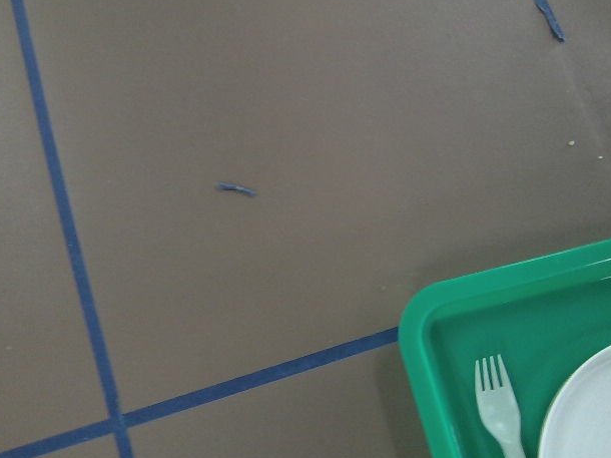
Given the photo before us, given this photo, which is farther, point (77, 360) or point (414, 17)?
point (414, 17)

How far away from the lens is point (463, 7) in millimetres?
368

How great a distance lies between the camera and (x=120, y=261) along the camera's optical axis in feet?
1.131

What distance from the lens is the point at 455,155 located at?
34.7cm

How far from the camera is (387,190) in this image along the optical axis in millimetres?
345

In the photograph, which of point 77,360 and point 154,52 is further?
point 154,52

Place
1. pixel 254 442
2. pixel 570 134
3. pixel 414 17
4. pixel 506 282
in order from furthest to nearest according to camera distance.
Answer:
pixel 414 17, pixel 570 134, pixel 254 442, pixel 506 282

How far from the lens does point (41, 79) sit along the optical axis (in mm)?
373

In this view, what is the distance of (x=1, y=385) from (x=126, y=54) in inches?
10.47

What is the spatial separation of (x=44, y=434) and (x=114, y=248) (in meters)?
0.139

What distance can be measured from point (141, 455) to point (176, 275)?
12.6cm

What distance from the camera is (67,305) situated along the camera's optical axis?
0.341 meters

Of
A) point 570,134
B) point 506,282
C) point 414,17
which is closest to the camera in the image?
point 506,282

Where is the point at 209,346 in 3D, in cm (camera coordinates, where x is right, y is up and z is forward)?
(-6.8, -8.4, 33.1)

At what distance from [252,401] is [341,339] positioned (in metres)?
0.075

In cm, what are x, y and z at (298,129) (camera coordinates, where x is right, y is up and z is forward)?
(-0.5, 7.6, 35.6)

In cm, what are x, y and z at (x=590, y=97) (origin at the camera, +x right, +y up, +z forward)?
(21.6, 10.0, 35.0)

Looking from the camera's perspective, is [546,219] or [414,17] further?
[414,17]

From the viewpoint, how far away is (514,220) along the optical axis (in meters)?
0.337

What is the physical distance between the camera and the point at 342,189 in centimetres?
34.6

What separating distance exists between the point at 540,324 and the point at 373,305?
0.379 ft

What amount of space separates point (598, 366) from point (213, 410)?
25.9 centimetres

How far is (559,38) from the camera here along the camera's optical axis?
1.181 feet
